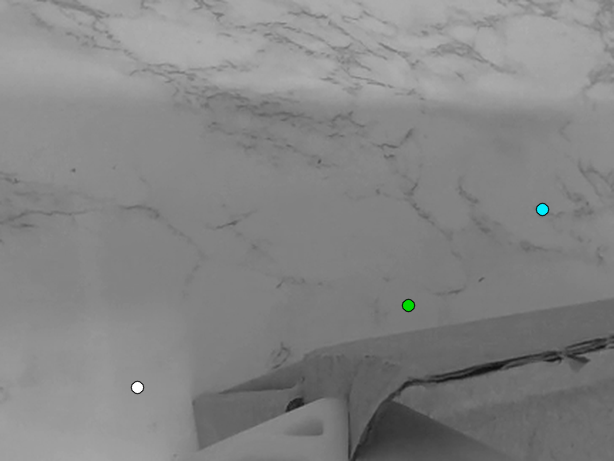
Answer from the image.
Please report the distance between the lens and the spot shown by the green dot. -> 0.299 meters
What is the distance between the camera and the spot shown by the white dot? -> 0.248 meters
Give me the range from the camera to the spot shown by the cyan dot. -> 0.348 meters
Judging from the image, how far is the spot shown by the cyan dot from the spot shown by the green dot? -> 0.120 meters
